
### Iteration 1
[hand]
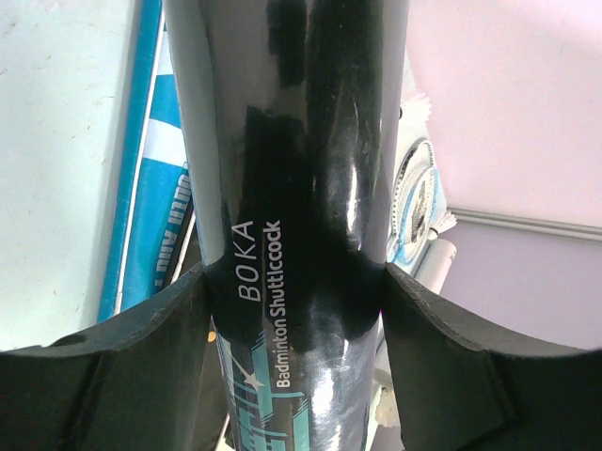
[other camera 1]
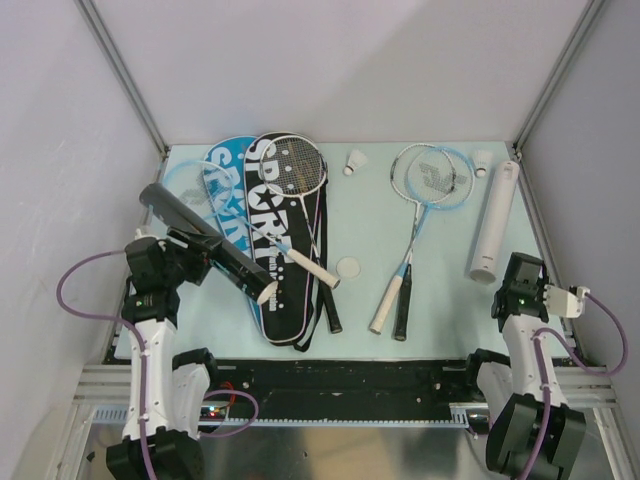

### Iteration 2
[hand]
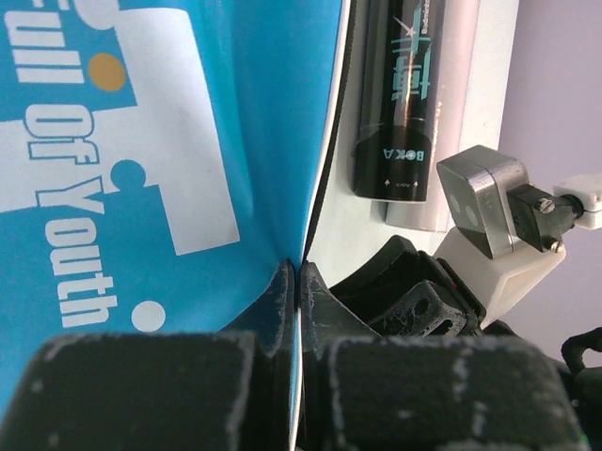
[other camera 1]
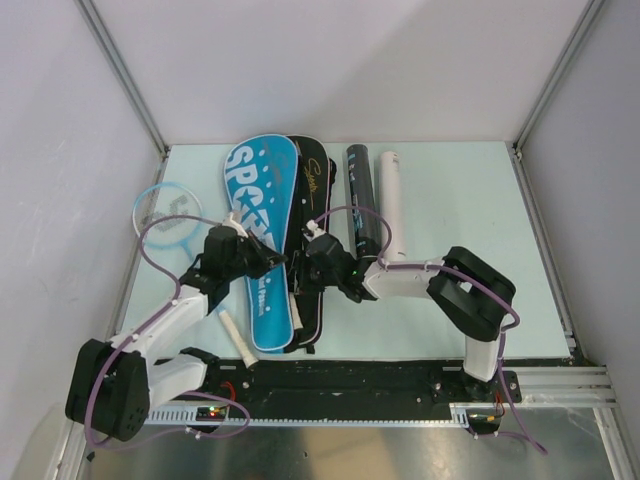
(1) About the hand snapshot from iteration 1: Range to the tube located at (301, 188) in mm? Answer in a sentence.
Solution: The tube located at (301, 188) appears at a camera distance of 96 millimetres.
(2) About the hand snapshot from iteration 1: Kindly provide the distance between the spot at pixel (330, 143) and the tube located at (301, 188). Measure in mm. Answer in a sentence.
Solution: The estimated distance from the tube located at (301, 188) to the spot at pixel (330, 143) is 14 millimetres.
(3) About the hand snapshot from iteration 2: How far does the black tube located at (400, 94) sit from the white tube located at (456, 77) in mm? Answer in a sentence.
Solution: The segment joining the white tube located at (456, 77) and the black tube located at (400, 94) has a length of 94 millimetres.
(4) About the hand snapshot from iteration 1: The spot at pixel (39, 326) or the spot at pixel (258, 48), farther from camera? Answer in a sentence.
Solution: Of the spot at pixel (39, 326) and the spot at pixel (258, 48), the one with the larger depth is the spot at pixel (39, 326).
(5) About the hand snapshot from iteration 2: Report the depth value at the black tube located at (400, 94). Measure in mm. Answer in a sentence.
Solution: The range from the camera to the black tube located at (400, 94) is 308 millimetres.
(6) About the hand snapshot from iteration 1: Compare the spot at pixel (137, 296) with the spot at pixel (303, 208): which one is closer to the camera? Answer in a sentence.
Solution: The spot at pixel (137, 296) and the spot at pixel (303, 208) differ in depth, and the closer of them is the spot at pixel (303, 208).
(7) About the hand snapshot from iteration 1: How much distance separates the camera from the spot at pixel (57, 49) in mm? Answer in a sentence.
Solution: The depth of the spot at pixel (57, 49) is 212 millimetres.
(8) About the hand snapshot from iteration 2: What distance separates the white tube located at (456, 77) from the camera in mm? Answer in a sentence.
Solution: From where the picture was taken, the white tube located at (456, 77) is about 359 millimetres away.
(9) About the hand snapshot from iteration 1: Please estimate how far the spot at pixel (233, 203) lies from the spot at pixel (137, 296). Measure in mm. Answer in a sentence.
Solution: The segment joining the spot at pixel (233, 203) and the spot at pixel (137, 296) has a length of 200 millimetres.
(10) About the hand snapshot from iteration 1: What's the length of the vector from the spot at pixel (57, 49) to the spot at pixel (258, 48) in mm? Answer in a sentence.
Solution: The straight-line distance between the spot at pixel (57, 49) and the spot at pixel (258, 48) is 197 millimetres.
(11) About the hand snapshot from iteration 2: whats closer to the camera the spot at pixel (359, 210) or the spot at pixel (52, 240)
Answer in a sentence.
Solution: Between the spot at pixel (52, 240) and the spot at pixel (359, 210), the nearer to the camera turns out to be the spot at pixel (52, 240).
